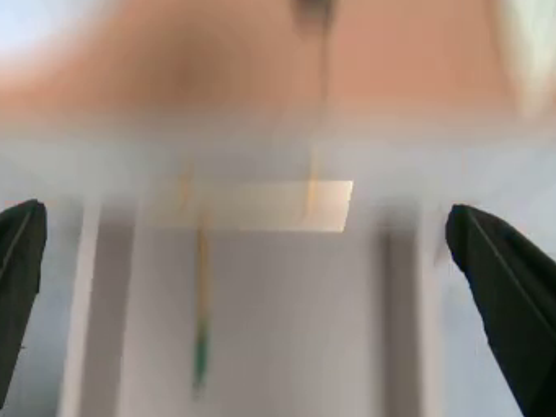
Which object, the knife near <548, 5> or the open drawer near <253, 346>, has more distance to the camera? Answer: The open drawer
The knife near <548, 5> and the open drawer near <253, 346>: distance? Measure in centimetres. Answer: About 46.7 centimeters
Say the depth of the point at <39, 59>. Measure in centimetres. Answer: About 29.3 centimeters
